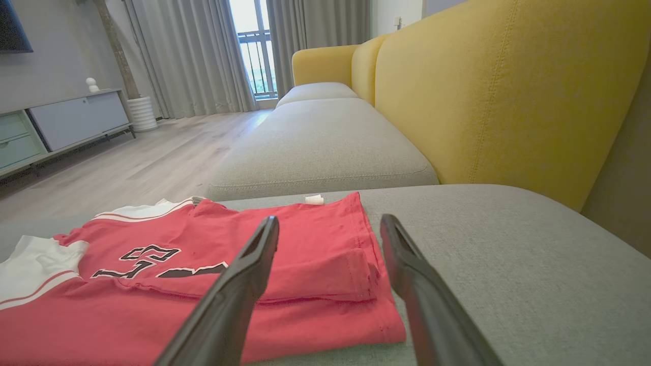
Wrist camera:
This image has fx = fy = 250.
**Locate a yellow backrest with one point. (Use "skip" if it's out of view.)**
(x=482, y=91)

